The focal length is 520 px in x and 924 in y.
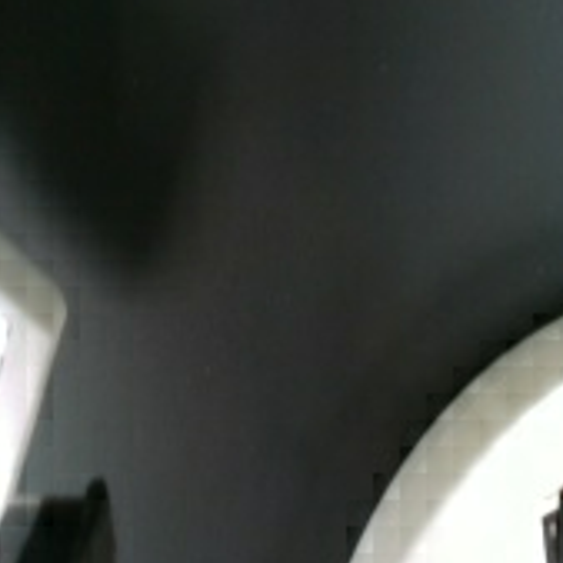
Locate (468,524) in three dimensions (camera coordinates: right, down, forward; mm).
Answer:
(51, 37, 144)

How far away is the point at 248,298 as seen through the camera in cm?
13.5

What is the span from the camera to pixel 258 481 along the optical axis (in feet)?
0.473

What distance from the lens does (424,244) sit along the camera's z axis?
0.134 metres

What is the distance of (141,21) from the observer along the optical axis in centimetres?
12.3

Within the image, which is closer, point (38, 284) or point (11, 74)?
point (38, 284)

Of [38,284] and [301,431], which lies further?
[301,431]

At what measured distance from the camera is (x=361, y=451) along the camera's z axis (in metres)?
0.143

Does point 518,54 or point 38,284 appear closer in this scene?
point 38,284

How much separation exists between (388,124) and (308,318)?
34 millimetres

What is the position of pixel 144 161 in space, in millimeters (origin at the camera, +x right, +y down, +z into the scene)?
(-33, -16, 129)

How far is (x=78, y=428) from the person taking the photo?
0.140 m

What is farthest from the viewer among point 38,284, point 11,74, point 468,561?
point 468,561

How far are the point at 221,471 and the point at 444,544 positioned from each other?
2.45 inches

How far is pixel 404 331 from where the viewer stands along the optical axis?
0.452 ft

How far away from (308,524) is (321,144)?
0.195ft

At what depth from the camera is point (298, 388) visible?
0.140 m

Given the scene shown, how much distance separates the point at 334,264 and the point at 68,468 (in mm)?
76

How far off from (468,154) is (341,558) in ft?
0.232

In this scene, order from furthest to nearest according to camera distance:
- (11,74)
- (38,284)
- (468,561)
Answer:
1. (468,561)
2. (11,74)
3. (38,284)

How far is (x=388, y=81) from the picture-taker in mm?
127

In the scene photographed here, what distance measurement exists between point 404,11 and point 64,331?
95 mm

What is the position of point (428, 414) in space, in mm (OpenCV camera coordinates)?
(40, 20, 142)
